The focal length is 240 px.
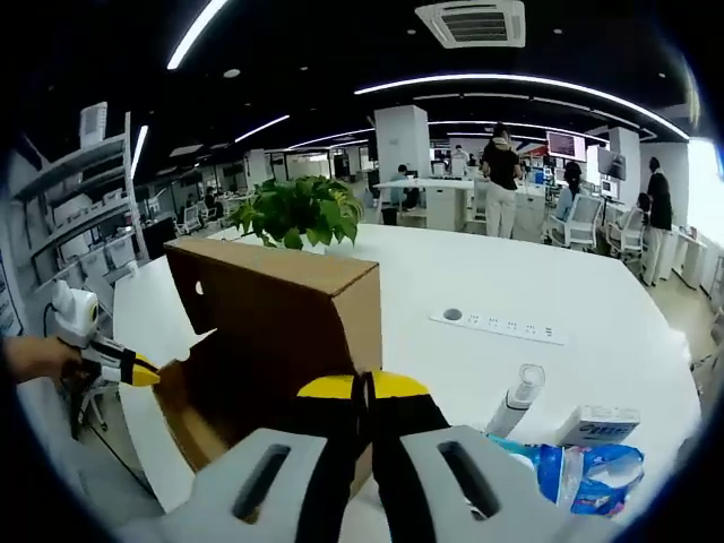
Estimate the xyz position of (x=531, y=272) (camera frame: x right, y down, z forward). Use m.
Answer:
(0.489, 0.014, 0.571)

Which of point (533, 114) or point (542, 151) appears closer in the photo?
point (533, 114)

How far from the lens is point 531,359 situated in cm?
30.7

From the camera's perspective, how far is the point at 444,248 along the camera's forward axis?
0.79m

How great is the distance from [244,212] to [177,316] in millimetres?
366

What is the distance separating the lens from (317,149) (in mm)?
5698

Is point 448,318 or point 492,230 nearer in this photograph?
point 448,318

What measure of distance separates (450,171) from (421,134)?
1.18 meters

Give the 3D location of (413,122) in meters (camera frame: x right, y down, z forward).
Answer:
(1.157, -3.342, 4.702)

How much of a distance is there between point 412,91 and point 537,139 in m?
3.66

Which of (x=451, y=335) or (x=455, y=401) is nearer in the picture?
(x=455, y=401)

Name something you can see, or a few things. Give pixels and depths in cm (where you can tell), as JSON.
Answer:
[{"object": "lid", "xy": [283, 300]}, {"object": "white bottle", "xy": [517, 398], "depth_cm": 16.9}, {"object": "small carton", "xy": [594, 424]}, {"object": "power strip", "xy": [498, 322], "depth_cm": 40.8}]

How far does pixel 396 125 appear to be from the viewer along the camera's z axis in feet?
16.02

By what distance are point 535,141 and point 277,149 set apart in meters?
7.06

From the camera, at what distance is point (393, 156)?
522.6cm

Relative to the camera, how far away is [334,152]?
227.35 inches

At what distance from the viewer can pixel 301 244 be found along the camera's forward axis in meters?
0.57

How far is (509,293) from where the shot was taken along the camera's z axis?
495 millimetres
